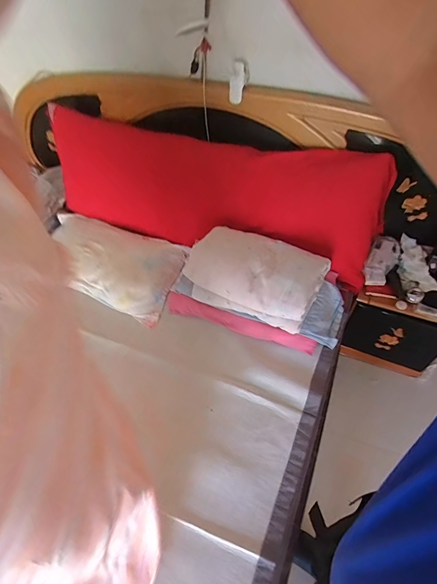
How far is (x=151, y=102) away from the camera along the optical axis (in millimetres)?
1539

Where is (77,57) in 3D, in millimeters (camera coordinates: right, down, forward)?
(-576, -940, 1524)

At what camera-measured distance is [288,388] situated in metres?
1.141

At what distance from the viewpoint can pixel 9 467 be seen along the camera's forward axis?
1.326ft

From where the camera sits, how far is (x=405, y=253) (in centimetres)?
136.8

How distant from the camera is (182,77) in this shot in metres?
1.415

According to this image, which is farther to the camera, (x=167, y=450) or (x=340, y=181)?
(x=340, y=181)

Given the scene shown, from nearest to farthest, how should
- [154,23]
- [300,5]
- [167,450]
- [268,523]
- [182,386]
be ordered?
[300,5]
[268,523]
[167,450]
[182,386]
[154,23]

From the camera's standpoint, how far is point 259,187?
1430mm

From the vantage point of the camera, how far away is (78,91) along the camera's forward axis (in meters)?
1.619

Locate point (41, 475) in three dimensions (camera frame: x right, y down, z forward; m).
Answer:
(-0.267, 0.279, 0.474)

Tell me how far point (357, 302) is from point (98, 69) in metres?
1.450

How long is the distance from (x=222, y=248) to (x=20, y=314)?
90.4 cm

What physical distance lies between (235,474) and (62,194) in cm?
158.9

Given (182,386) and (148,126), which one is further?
(148,126)

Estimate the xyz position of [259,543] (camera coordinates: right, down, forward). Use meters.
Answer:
(0.118, 0.715, 0.862)

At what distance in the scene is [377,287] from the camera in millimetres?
1342

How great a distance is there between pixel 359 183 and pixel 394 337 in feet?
2.167

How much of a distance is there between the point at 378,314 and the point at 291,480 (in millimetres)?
774

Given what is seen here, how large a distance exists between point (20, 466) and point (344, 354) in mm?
1496

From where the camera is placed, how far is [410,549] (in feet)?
0.861

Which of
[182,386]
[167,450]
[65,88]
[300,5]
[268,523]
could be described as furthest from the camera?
[65,88]

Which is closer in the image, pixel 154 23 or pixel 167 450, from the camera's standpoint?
pixel 167 450
